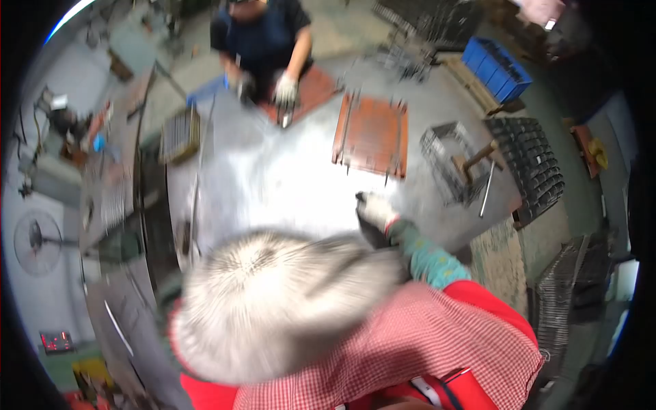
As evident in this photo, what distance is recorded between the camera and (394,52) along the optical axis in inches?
29.64

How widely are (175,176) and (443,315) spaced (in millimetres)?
915

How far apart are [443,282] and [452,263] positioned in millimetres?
50

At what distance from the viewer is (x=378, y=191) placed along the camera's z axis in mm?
633

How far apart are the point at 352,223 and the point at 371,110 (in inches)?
16.27

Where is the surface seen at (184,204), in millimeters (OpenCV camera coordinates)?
(-516, -13, 662)

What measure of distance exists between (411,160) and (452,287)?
18.62 inches

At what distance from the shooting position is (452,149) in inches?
24.65

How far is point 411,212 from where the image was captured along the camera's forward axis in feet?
2.02

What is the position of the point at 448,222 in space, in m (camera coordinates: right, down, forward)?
(0.411, 0.047, 0.601)

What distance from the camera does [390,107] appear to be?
68.3 centimetres

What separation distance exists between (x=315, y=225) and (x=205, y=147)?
1.773 feet

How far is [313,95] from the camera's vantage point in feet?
2.36

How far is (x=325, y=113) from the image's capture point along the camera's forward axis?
70.4 cm

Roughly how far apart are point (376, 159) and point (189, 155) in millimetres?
694

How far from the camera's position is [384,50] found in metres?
0.77

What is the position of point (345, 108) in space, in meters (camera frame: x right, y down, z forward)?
(0.079, -0.359, 0.692)

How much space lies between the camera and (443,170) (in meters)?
0.61
